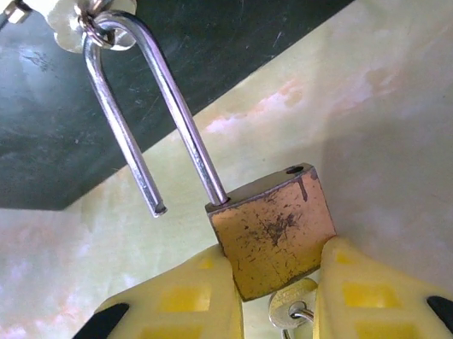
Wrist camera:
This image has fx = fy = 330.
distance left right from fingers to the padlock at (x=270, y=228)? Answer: left 0.2 cm
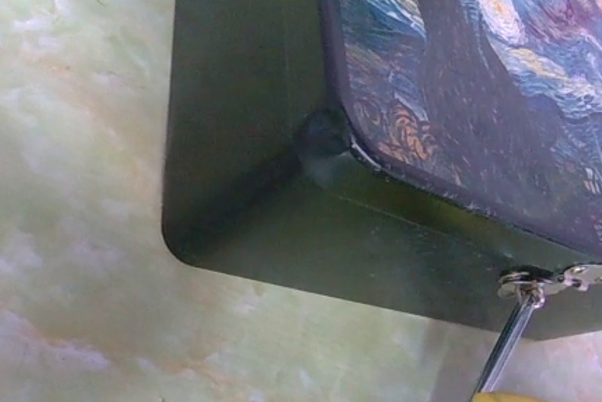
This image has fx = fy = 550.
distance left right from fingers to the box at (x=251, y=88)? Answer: right 0.5 cm
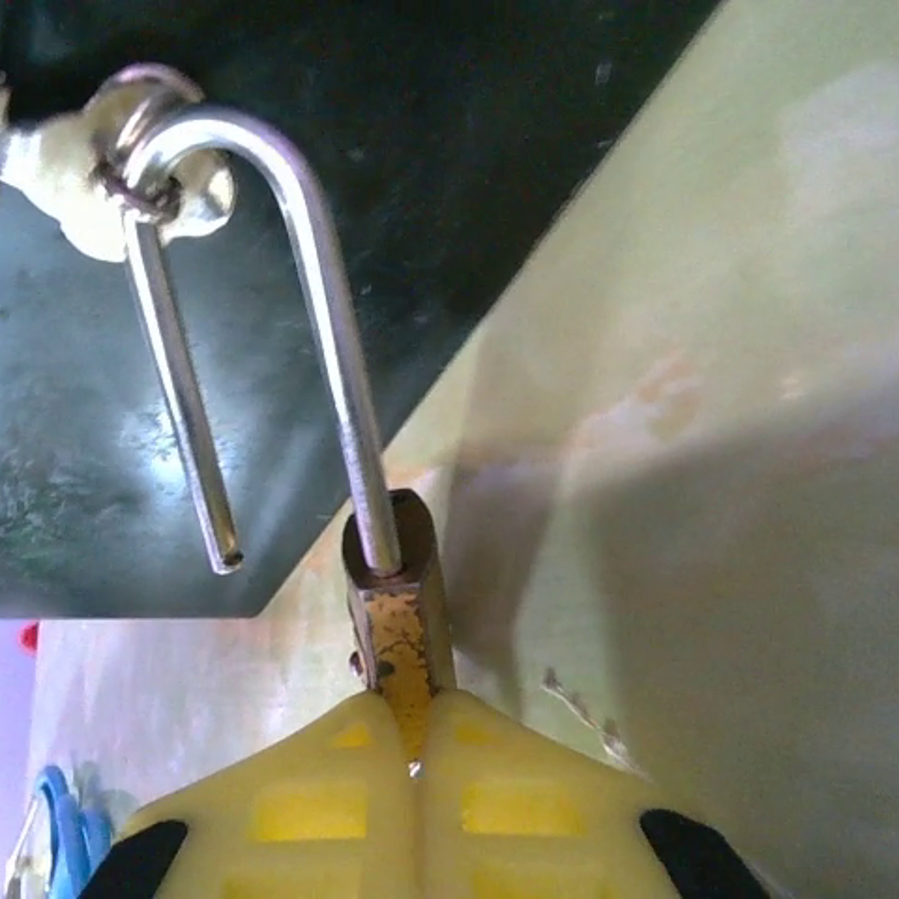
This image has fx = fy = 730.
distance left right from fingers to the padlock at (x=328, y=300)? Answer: left 0.9 cm
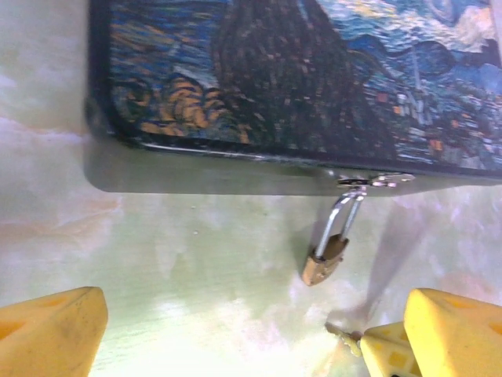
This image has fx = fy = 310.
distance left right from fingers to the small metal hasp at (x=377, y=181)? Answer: right 5.4 cm
